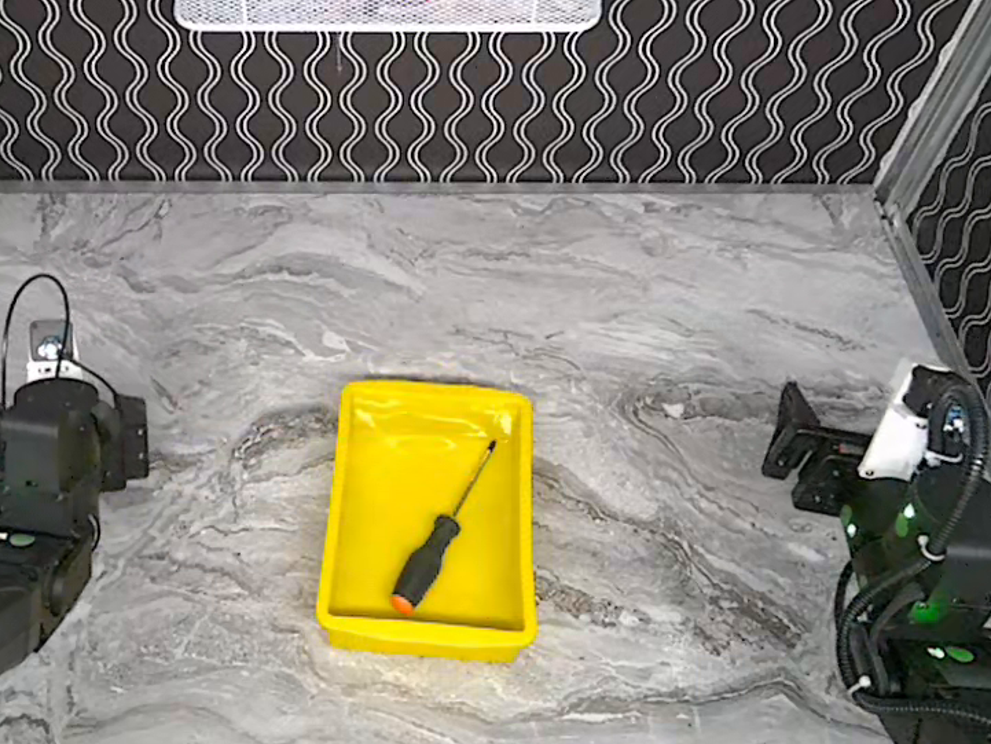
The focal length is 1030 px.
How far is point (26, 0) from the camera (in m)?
1.07
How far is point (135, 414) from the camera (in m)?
0.84
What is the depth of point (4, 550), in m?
0.65
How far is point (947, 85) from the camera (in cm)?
112.0
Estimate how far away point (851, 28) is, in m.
1.10
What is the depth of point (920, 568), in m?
0.62
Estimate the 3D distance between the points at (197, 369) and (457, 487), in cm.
29.5
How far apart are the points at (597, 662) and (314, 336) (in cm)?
42.8
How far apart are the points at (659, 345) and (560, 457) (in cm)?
18.3
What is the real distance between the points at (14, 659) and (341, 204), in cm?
71.6
